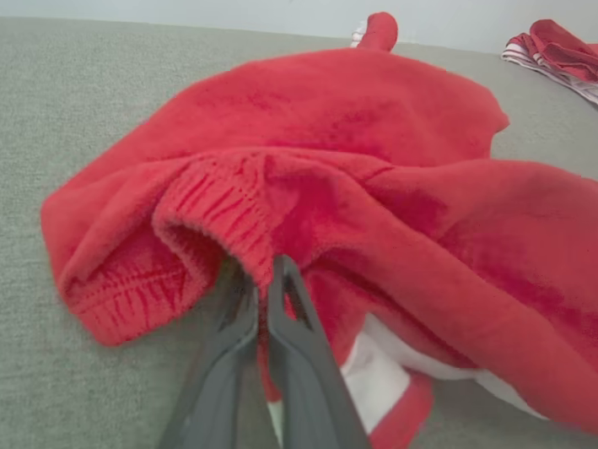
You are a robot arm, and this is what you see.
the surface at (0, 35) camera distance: 27cm
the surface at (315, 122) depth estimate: 16cm
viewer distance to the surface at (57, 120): 20cm
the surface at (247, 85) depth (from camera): 16cm
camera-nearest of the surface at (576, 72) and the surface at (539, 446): The surface at (539, 446)
